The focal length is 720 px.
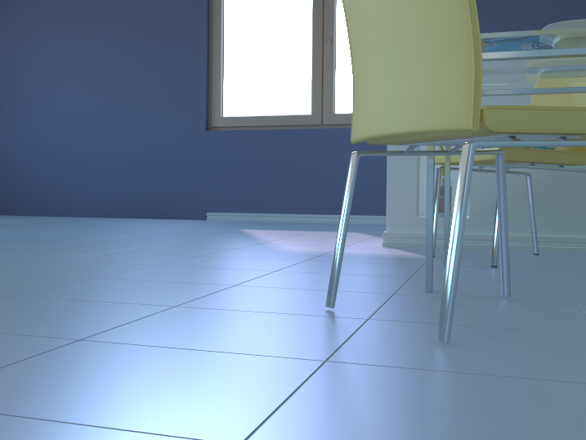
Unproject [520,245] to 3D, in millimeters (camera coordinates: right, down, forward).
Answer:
(924, 104, 3020)

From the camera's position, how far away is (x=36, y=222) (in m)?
4.96

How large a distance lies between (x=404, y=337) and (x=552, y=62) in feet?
3.57

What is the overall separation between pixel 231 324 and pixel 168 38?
193 inches

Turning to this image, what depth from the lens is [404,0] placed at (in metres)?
1.23

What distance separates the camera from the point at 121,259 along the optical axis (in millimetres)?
2405

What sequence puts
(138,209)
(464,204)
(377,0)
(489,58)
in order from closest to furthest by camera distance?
(464,204) → (377,0) → (489,58) → (138,209)

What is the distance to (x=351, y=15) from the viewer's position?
1.39 m

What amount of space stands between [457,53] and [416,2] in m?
0.12

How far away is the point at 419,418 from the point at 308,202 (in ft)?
15.7

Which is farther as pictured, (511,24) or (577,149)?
(511,24)

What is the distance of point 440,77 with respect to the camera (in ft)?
3.89

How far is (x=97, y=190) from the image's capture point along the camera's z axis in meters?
6.00

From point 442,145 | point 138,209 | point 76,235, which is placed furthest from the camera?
point 138,209

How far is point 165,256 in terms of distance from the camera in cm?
255

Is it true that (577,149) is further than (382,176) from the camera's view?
No

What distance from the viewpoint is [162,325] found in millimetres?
1239

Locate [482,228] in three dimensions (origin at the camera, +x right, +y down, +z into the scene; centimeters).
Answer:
(79, 4, 306)

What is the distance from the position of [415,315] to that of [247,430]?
748 millimetres

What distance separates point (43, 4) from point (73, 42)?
0.46 m

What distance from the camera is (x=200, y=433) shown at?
0.70m

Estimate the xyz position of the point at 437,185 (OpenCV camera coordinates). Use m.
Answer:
(0.52, -0.13, 2.66)

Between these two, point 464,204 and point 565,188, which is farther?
point 565,188
